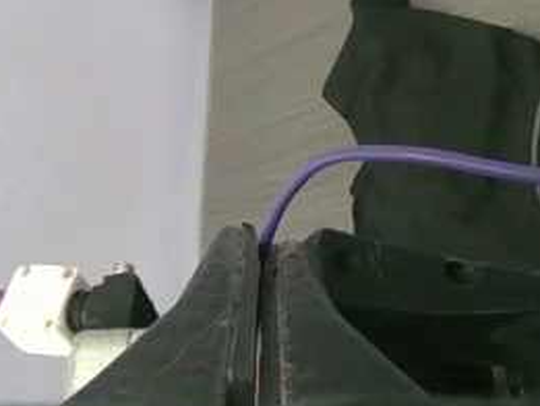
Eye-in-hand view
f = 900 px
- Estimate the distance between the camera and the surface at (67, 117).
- 102.5 centimetres
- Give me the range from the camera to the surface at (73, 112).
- 102.9 centimetres
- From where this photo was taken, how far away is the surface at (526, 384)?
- 26.3 centimetres
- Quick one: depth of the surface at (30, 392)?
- 96.2 centimetres
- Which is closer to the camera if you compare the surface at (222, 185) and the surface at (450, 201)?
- the surface at (450, 201)
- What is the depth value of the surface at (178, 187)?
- 107.9 centimetres
